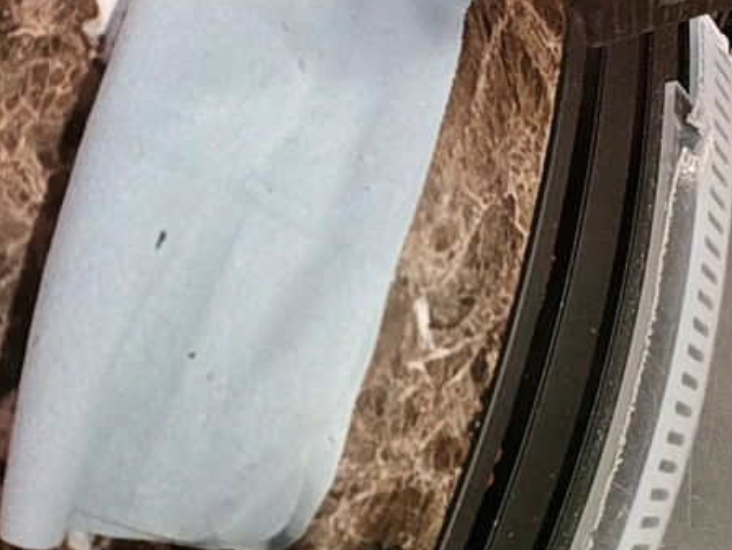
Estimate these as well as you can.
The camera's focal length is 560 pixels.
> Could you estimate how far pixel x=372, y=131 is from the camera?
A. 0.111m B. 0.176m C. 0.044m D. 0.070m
A
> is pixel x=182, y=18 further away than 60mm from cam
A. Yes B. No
A
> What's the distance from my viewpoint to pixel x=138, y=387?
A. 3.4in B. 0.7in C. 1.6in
A
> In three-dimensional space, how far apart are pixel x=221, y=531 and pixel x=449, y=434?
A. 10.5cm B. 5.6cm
B
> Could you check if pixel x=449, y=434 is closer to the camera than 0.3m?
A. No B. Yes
B
